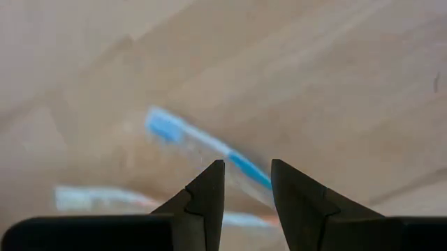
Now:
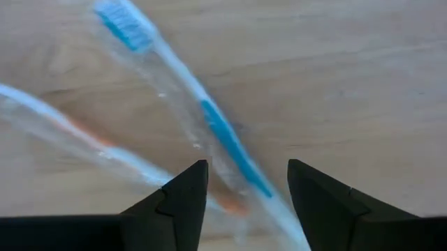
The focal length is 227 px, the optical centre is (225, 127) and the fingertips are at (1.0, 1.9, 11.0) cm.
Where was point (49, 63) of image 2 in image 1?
[123, 164]
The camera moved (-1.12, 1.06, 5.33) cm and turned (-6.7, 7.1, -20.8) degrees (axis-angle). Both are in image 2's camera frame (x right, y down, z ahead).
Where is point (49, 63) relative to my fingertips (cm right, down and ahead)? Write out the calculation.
Same point in image 1: (123, 164)
Lens distortion: small
With the camera's turn undone = (123, 164) rotated by (6.7, -7.1, 20.8) degrees = (86, 93)
Disparity in x = 86 - 49 = 37 px
Pixels from centre = 86 - 225 = -139 px
Depth = (focal length * move right - pixels from centre * move ahead) / disparity = (227 * (-1.12) - (-139) * 5.33) / 37 = (-254.24 - (-740.87)) / 37 = 486.63 / 37 = 13.2 cm
Right of the camera = (x - centre x) * depth / focal length = (49 - 225) * 13.2 / 227 = -10.2 cm
Down from the camera = (y - centre y) * depth / focal length = (63 - 127) * 13.2 / 227 = -3.7 cm
Offset = (right, down, depth) - fingertips = (-10.2, -3.7, 13.2) - (1.0, 1.9, 11.0) = (-11.2, -5.6, 2.2) cm
Would the fingertips close on that exact spot? no
